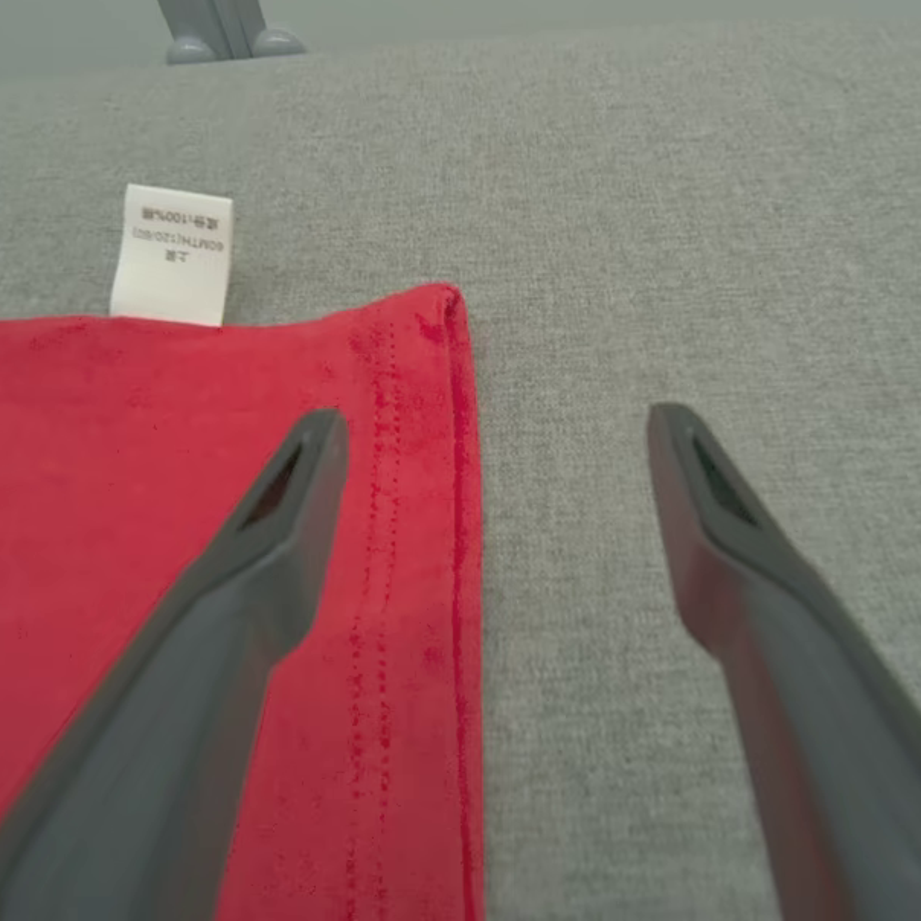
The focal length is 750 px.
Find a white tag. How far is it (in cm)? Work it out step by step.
Position in the image: (174, 255)
Opposite edges: (165, 319), (182, 190)
Apparent span = √((182 - 165)² + (319 - 190)²) = 130 px
Real span ≈ 3.2 cm
Distance = focal length × real span / apparent span = 750 × 3.2 / 130 = 18.5 cm
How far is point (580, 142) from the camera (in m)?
0.24
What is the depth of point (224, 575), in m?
0.08
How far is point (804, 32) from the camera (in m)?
0.28
